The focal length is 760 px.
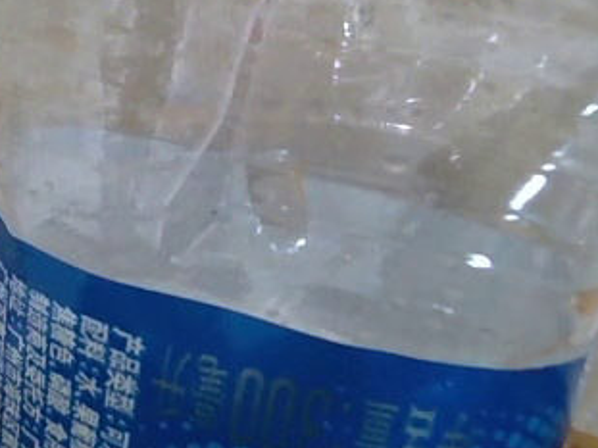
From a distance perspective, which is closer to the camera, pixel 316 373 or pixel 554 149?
pixel 316 373

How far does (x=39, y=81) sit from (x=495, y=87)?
0.198 feet

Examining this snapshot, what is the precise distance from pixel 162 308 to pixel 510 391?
0.087 ft

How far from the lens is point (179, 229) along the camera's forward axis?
62mm

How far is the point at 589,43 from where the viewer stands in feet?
0.310

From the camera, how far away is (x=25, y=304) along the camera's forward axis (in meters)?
0.060

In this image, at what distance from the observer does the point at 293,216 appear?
63 mm

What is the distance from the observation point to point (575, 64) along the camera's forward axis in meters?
0.094

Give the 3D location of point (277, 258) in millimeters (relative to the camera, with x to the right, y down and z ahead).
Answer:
(-2, 3, 62)

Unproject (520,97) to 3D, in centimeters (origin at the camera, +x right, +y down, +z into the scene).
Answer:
(2.6, -1.5, 9.4)

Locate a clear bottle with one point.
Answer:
(275, 195)

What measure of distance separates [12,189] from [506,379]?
43 millimetres

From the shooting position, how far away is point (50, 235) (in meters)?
0.060

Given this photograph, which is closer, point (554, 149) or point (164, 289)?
point (164, 289)

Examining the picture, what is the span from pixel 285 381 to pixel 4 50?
73 mm

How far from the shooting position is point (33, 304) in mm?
60

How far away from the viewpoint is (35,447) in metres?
0.060
